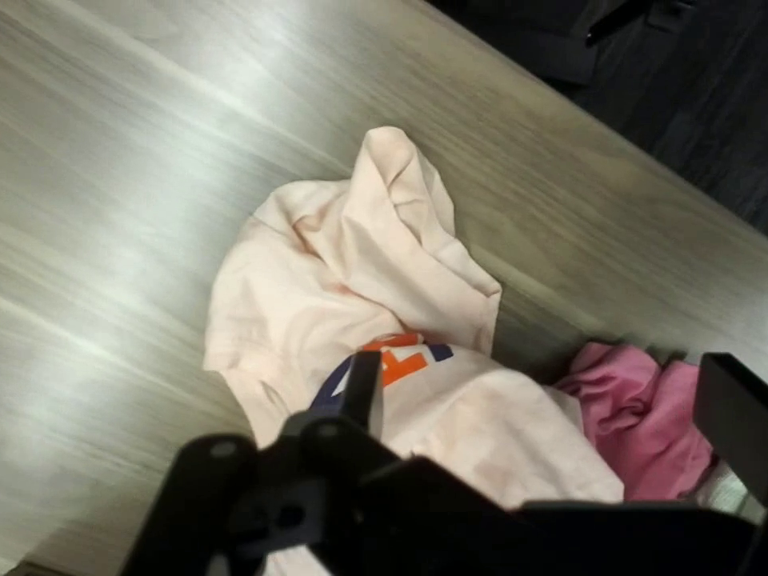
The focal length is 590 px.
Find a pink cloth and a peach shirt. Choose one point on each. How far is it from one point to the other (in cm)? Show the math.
Pink cloth: pixel (640, 424), depth ≈ 39.8 cm
Peach shirt: pixel (395, 295), depth ≈ 35.5 cm
Gap across the image ≈ 18.6 cm
Depth gap = 39.8 − 35.5 = 4.3 cm
Distance = √(gap across the image² + depth gap²) = √(18.6² + 4.3²) = 19.1 cm
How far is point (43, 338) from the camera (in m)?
0.361
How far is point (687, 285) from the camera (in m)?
0.400
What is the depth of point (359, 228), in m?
0.353
